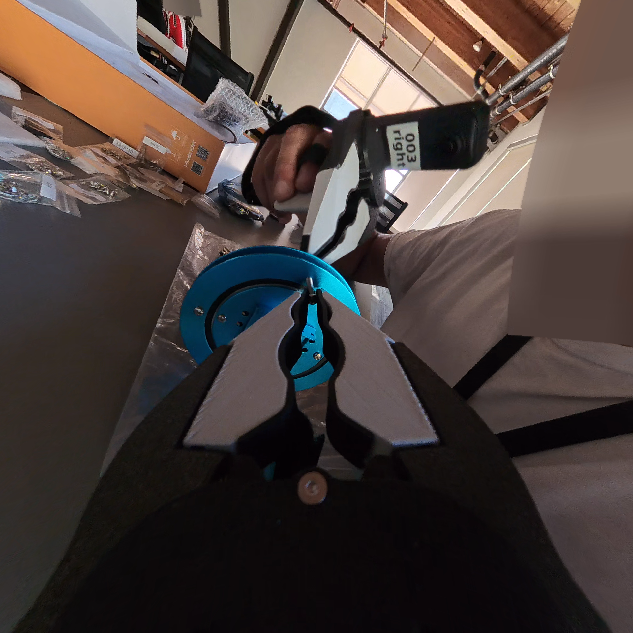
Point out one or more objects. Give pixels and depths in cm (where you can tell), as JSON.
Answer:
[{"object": "blue disc", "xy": [246, 308], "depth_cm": 16.0}, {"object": "plastic bag", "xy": [177, 301]}, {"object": "worktop", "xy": [69, 274], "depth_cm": 19.6}]

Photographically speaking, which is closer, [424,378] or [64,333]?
[424,378]

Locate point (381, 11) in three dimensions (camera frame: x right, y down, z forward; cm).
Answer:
(107.4, -503.5, 438.2)

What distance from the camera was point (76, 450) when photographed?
0.129 metres

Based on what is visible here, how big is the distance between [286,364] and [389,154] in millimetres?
241

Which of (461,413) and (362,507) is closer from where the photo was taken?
(362,507)

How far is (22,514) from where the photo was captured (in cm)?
10.6

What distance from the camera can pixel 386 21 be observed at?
14.458 feet

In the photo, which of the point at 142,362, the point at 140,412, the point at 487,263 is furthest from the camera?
the point at 487,263

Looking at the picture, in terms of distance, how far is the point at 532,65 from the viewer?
297.2 cm

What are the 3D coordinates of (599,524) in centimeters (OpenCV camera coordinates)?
(14.4, 10.6, 13.5)

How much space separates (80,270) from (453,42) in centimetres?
601.8

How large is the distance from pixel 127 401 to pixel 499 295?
1.024ft

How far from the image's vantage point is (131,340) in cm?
18.6

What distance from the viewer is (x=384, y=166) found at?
253 millimetres

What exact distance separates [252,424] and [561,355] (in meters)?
0.243

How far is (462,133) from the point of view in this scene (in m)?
0.200

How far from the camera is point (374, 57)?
4847mm
